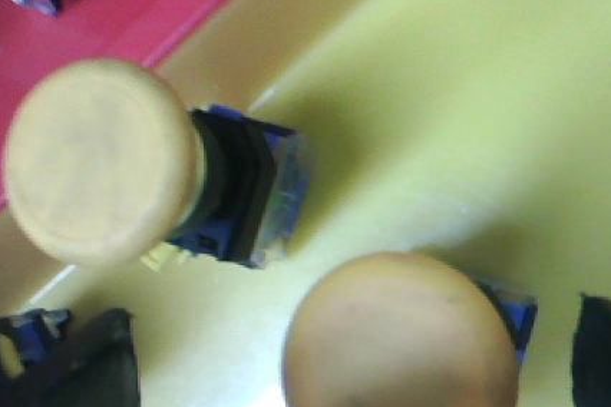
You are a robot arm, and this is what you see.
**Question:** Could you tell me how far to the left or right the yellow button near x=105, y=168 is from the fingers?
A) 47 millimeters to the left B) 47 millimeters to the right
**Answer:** A) 47 millimeters to the left

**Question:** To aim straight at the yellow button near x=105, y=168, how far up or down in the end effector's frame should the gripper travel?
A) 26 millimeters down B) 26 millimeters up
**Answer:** B) 26 millimeters up

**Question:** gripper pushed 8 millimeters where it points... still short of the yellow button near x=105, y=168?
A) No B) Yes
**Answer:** B) Yes

